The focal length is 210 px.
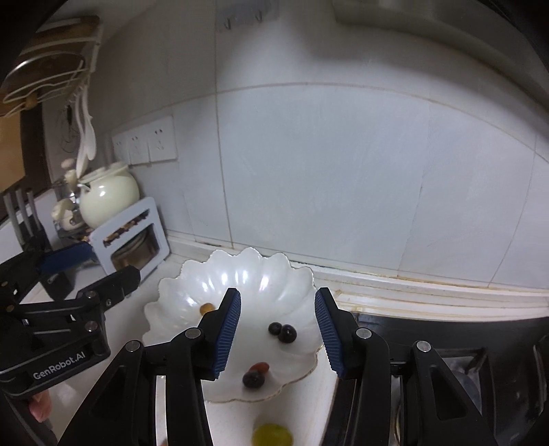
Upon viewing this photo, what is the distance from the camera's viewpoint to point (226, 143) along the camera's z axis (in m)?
0.328

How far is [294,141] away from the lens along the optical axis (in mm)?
294

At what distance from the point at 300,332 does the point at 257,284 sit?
0.413ft

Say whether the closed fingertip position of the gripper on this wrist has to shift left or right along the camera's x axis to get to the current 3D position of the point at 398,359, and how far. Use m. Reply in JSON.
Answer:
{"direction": "right", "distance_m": 0.046}

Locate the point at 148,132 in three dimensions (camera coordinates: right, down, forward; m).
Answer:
(-0.279, -0.224, 0.355)

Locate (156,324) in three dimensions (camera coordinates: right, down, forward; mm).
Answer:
(-185, 135, 264)

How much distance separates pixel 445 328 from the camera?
0.888 ft

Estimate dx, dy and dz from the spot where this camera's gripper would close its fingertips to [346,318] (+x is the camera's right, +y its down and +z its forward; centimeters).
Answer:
(3.1, 0.2, -4.1)

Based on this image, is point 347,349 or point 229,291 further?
point 229,291

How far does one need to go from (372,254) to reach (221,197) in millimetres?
297

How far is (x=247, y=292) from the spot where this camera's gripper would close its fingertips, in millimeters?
266

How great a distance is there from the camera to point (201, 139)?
0.337m

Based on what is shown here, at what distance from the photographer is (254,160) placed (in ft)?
1.083

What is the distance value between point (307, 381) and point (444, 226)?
324mm

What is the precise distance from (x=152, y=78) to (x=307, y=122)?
34.3cm

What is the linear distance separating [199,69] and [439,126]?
39.3 centimetres

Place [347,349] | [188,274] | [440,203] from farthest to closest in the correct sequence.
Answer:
[188,274] → [440,203] → [347,349]

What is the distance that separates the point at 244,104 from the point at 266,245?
0.261 m

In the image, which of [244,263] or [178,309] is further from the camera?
[244,263]

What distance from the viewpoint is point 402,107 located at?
213 mm

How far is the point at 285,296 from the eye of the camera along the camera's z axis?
0.364 m

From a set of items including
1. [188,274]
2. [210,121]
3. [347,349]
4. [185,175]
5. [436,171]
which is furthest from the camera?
[185,175]

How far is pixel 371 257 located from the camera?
0.351 m

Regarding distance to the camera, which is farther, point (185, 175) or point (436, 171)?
point (185, 175)

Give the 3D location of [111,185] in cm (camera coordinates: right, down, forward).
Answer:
(-34.0, -10.3, 32.6)

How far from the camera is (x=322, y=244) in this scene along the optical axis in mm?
371

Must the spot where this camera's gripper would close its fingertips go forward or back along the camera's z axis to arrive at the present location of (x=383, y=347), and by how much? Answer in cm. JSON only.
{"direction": "back", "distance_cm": 6.5}
